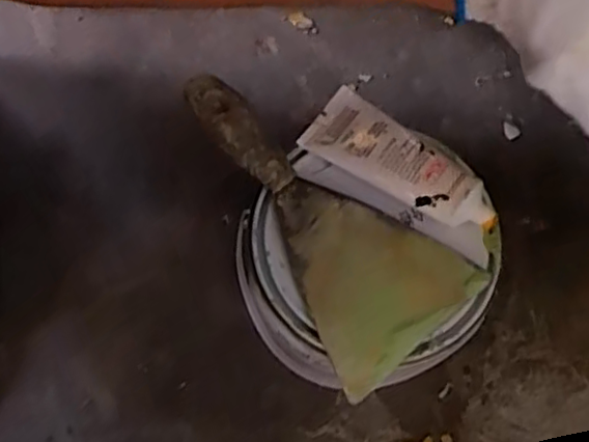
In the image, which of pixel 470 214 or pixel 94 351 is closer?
pixel 470 214

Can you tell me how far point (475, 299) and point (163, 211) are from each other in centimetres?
28.8

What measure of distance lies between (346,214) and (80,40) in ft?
1.133

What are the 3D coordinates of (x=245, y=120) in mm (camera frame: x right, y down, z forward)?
(-31, -62, 421)

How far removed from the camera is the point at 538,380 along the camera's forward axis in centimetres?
55.4

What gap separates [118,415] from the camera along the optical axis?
551mm

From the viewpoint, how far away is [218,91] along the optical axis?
16.69 inches

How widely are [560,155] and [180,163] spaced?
33.4 cm

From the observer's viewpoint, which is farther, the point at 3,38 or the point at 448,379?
the point at 3,38

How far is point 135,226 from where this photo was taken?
0.590m

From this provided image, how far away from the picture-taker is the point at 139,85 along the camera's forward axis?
2.017ft

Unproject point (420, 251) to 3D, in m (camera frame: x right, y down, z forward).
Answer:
(0.077, 0.019, 0.421)

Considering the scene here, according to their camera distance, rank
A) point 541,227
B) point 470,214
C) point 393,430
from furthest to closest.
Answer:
point 541,227 → point 393,430 → point 470,214

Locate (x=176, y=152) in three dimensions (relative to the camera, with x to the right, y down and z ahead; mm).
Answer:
(-104, -61, 599)

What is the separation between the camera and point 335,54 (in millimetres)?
625

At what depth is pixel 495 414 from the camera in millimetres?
552

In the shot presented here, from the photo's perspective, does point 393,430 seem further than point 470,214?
Yes

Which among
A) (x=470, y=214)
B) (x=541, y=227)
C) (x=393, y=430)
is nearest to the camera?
(x=470, y=214)

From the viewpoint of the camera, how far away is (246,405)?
0.544 m

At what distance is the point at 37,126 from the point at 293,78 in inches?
9.28

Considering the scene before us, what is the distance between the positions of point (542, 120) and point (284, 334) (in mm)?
314

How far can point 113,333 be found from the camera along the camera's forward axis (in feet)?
1.863

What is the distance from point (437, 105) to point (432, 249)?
0.239 meters
